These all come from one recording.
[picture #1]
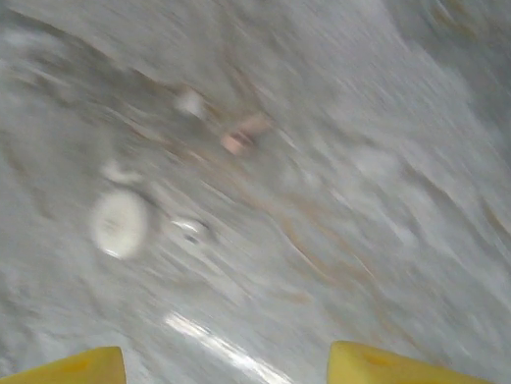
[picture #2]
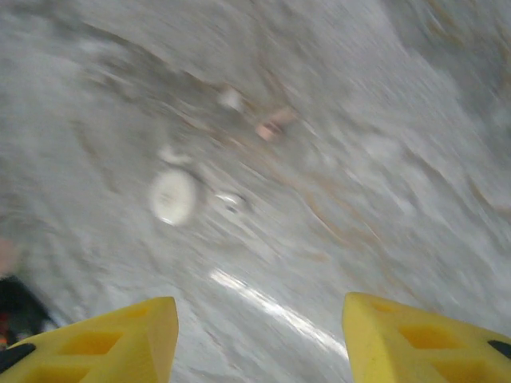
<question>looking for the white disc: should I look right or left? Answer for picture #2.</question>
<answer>Left.</answer>
